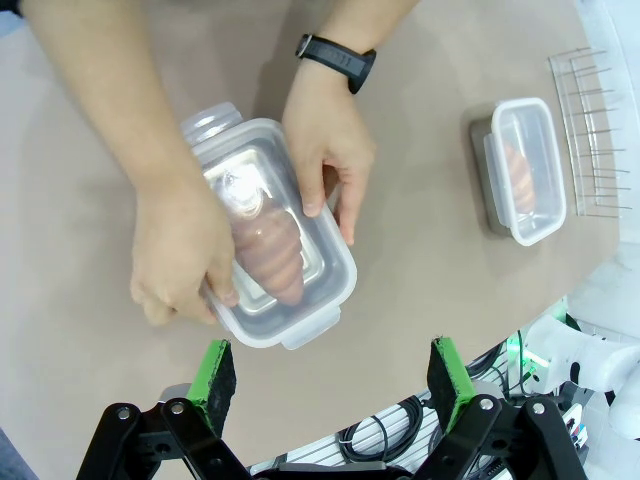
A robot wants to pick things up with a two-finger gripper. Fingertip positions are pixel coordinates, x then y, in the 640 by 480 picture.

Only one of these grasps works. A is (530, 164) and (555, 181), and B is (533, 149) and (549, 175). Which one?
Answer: A

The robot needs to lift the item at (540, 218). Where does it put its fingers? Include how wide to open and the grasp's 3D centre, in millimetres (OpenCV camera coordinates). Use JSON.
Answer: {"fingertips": [[491, 89], [503, 131]], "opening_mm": 59, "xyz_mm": [239, -180, 425]}

